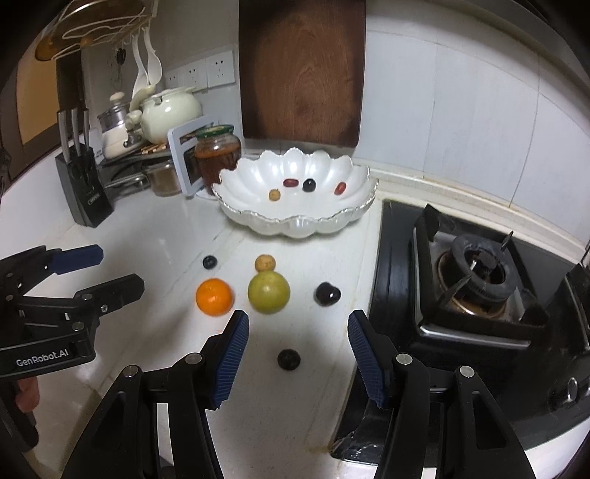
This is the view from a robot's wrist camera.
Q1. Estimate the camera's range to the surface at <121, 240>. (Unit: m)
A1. 0.374 m.

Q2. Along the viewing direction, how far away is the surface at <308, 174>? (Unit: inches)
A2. 18.9 in.

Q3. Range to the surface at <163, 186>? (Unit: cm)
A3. 47.2 cm.

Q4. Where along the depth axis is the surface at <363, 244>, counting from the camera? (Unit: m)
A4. 0.342 m.

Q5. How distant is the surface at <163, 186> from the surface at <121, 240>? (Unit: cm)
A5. 17.3 cm.

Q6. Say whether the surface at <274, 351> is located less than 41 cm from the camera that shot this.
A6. Yes.

